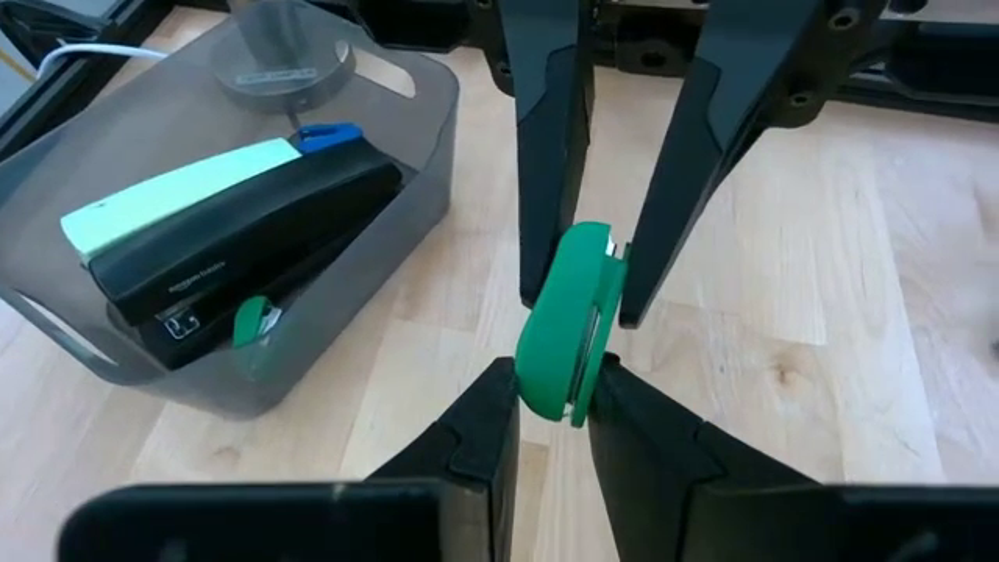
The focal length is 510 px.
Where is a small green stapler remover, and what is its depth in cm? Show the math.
Pixel: (565, 319)
Endpoints: (541, 415), (599, 223)
Span in pixels = sqrt((599 - 541)**2 + (415 - 223)**2) = 201 px
Real span ~ 3.7 cm
Depth = focal length * real span / span in pixels = 510 * 3.7 / 201 = 9.4 cm
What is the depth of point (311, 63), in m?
0.322
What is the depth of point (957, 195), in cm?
31.7
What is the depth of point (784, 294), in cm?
28.0
